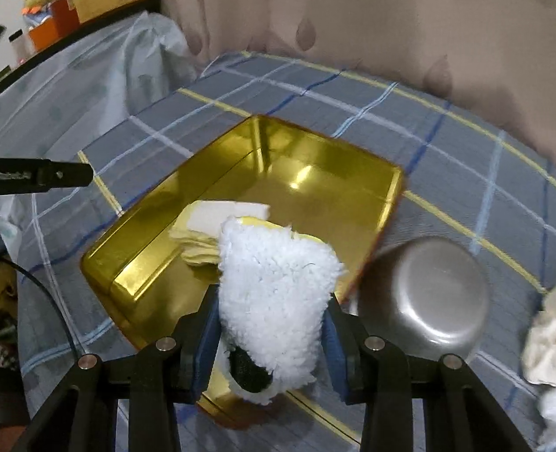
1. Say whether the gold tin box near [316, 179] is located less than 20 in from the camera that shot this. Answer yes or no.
yes
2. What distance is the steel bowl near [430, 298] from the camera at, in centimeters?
That's 15.4 cm.
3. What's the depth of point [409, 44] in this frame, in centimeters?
I'd say 33.3 cm.
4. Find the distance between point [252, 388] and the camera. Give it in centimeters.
About 9.7 cm from the camera.
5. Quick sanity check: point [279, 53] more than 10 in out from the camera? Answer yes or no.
yes
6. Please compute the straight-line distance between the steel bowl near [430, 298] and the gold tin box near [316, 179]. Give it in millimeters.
approx 165 mm
